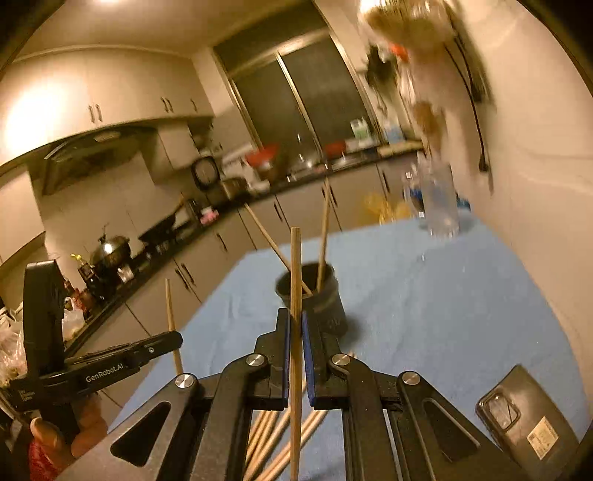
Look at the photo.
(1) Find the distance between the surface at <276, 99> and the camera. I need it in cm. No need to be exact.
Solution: 178 centimeters
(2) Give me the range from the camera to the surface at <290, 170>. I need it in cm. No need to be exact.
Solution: 205 centimeters
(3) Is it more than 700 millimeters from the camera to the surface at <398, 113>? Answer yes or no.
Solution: yes
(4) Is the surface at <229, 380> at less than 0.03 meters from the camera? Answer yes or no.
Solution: no
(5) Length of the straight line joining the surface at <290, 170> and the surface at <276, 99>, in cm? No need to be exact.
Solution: 73 centimeters
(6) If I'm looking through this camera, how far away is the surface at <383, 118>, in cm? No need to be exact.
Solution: 149 centimeters
